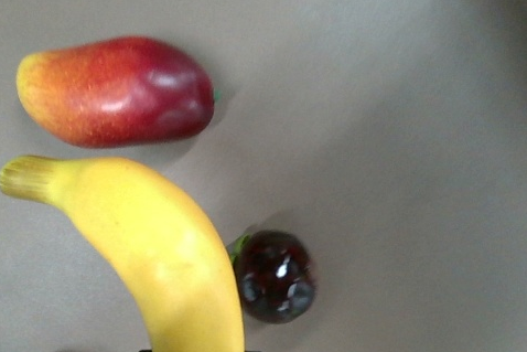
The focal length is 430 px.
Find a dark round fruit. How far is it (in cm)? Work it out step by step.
Pixel: (272, 266)
Edges: (265, 231), (285, 321)
Size in the image = √((285 − 265)² + (321 − 231)²) = 92 px
True size ≈ 5.9 cm
Depth = focal length × true size / size in the image = 430 × 5.9 / 92 = 27.6 cm
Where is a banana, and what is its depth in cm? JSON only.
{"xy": [146, 225], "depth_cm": 13.6}
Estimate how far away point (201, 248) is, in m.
0.137
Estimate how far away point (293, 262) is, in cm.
26.8
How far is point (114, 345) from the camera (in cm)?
32.4
